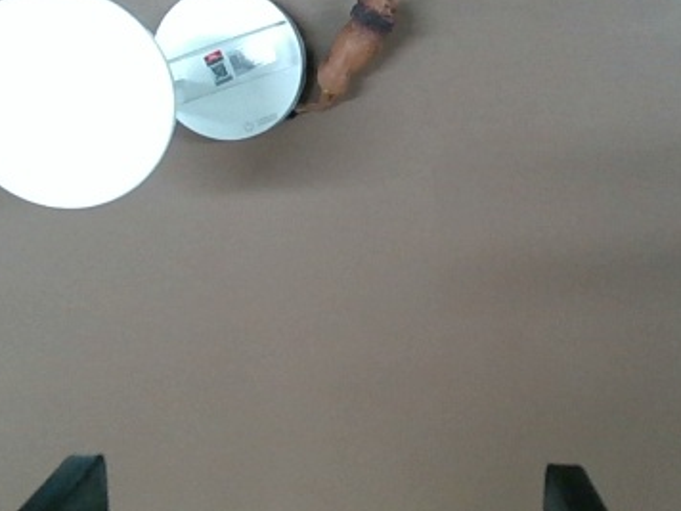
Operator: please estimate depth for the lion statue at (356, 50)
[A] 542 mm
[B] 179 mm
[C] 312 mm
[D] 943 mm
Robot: A
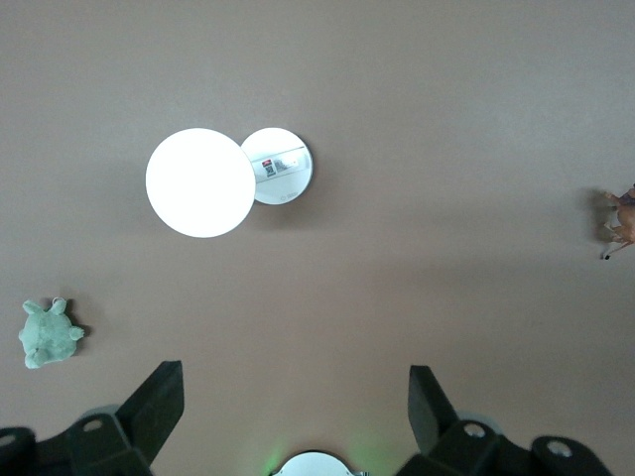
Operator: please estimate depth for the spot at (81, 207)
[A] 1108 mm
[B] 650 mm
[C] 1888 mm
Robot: B
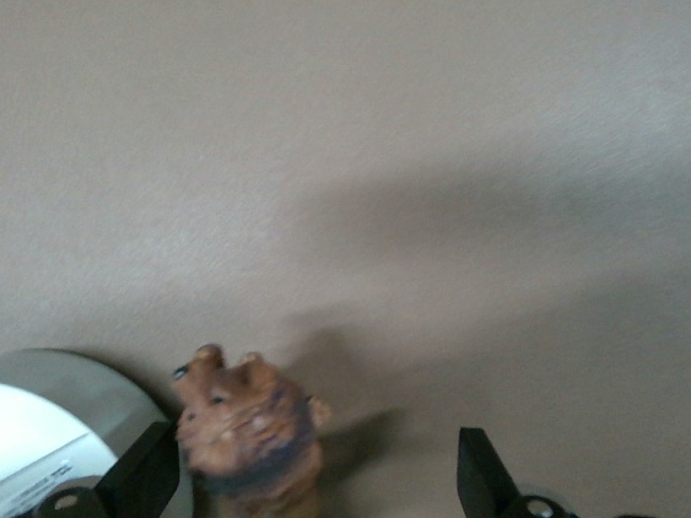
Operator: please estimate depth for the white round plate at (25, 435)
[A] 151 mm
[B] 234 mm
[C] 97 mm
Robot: A
